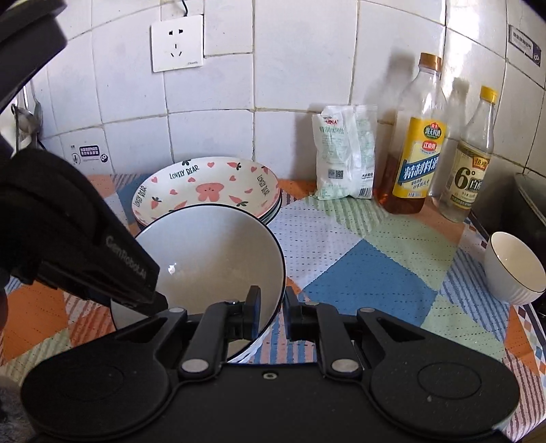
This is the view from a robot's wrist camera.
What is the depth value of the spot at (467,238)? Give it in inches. 13.3 inches
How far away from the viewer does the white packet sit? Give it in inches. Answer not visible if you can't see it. 13.8 inches
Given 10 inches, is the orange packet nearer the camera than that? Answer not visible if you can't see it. not visible
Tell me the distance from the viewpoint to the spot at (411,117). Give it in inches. 11.6 inches
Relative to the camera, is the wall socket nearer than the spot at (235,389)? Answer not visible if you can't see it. no
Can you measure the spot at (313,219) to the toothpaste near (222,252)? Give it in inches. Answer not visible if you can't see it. not visible
